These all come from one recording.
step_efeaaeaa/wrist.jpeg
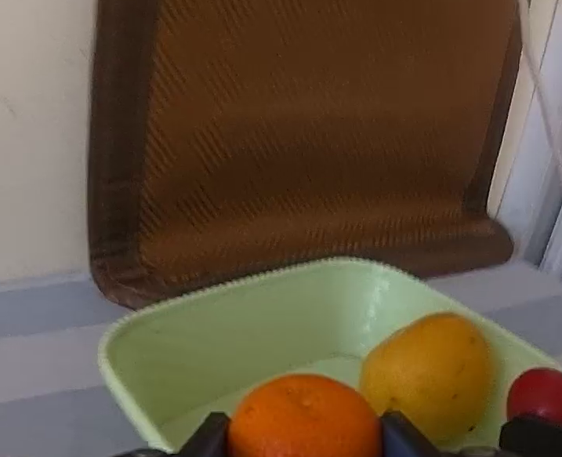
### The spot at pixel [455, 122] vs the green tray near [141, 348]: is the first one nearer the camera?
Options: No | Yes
No

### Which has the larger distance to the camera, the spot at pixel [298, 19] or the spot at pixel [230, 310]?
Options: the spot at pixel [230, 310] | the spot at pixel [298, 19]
the spot at pixel [298, 19]

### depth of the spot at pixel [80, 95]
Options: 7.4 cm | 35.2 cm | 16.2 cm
35.2 cm

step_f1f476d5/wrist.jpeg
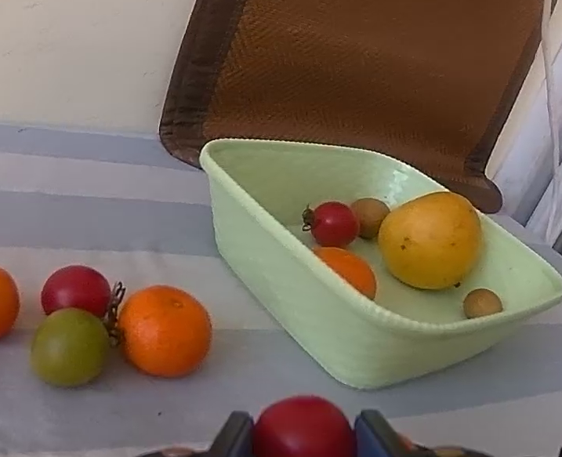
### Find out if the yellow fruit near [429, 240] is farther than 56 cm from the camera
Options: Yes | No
No

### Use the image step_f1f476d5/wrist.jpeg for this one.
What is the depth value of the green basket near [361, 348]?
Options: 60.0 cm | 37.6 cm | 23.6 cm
23.6 cm

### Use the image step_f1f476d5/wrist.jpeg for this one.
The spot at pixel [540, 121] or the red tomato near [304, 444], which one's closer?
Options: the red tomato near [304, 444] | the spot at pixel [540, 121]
the red tomato near [304, 444]

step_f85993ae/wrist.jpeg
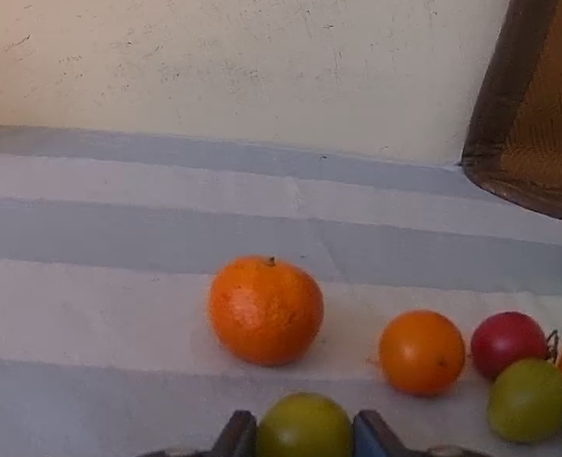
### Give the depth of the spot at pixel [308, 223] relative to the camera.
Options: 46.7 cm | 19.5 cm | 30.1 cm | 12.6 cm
30.1 cm

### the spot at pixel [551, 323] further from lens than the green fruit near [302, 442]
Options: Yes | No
Yes

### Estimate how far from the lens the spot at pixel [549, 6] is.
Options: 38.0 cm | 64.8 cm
38.0 cm

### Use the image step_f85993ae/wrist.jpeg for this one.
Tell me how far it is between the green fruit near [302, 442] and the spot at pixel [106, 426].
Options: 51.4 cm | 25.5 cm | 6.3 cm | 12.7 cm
6.3 cm

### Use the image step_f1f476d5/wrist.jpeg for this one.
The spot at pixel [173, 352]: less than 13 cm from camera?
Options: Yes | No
No

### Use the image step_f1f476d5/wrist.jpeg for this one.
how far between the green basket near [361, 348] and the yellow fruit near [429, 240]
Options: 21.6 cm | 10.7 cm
10.7 cm

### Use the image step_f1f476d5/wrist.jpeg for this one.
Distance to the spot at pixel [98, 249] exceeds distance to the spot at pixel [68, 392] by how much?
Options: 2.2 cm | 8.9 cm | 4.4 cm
8.9 cm

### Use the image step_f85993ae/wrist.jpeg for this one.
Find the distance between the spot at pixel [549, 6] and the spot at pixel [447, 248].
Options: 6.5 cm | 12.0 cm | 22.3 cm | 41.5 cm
22.3 cm

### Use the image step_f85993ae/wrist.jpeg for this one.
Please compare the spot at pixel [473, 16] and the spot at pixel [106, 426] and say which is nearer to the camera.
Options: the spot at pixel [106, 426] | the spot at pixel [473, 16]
the spot at pixel [106, 426]

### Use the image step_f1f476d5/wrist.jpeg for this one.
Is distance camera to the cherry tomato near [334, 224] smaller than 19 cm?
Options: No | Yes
No

